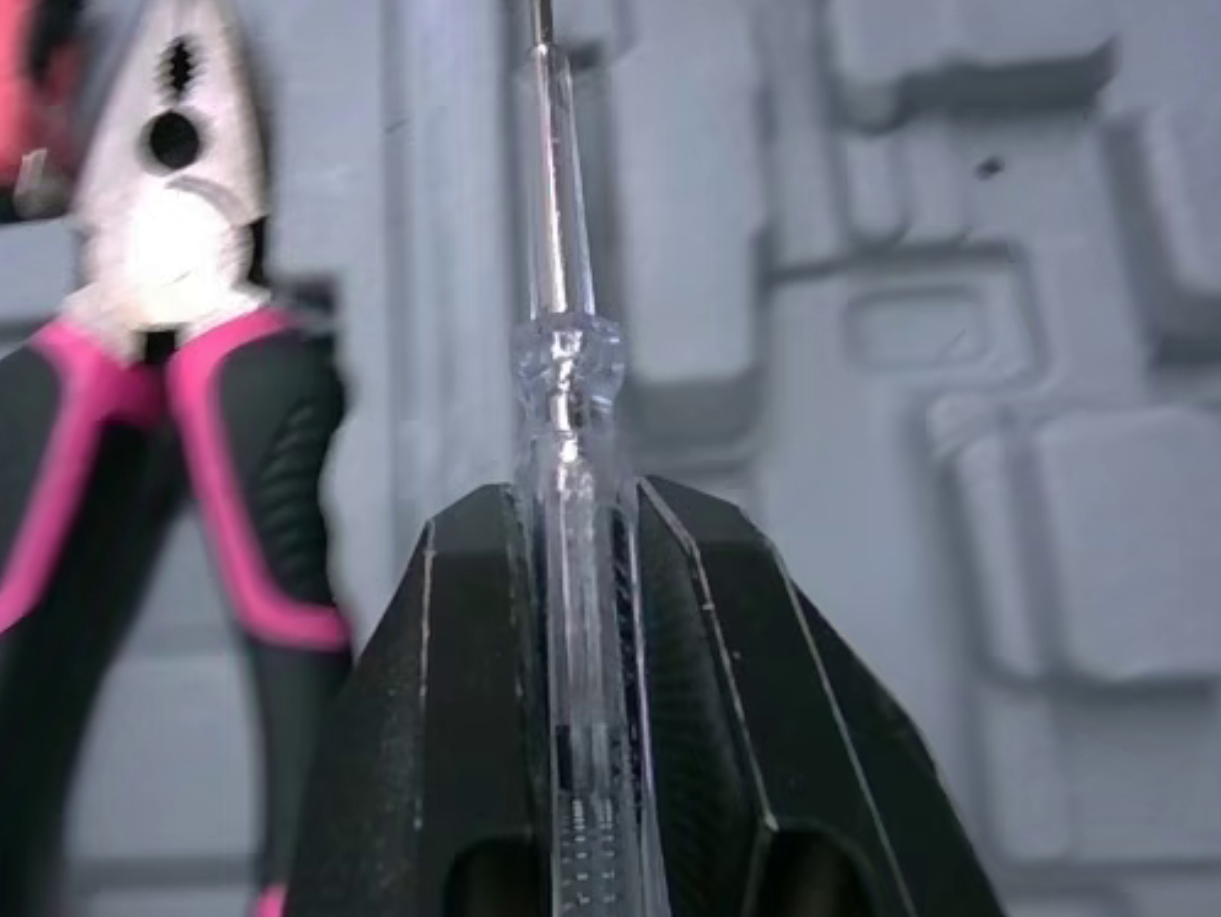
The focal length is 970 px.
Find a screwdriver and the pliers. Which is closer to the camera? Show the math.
Screwdriver: at (561, 360), depth ≈ 11.1 cm
Pliers: at (173, 215), depth ≈ 13.2 cm
Depths: 11.1 < 13.2
Closer: screwdriver
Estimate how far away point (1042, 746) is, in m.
0.104
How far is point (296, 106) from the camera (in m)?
0.137
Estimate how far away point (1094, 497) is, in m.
0.105
